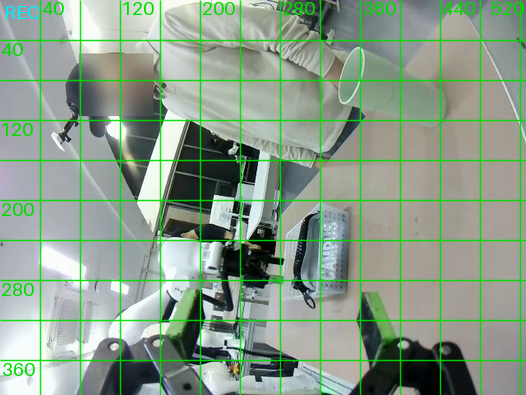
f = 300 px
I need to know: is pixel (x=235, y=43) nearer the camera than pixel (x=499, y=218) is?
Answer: No.
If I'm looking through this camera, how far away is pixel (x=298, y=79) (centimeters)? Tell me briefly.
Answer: Depth: 76.6 centimetres.
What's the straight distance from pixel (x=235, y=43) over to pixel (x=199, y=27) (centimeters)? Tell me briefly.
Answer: About 10.0 centimetres apart.
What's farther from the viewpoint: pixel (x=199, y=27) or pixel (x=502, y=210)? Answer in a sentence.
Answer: Pixel (x=199, y=27), it's more distant.
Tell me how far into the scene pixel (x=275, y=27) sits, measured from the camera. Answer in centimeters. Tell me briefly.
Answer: Depth: 65.0 centimetres.
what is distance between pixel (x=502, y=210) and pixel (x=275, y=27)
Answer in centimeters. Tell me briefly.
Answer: Roughly 64.0 centimetres in a straight line.
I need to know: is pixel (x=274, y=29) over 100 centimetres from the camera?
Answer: No.
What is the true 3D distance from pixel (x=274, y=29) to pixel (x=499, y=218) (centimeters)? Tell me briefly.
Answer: Around 64.3 centimetres, point to point.
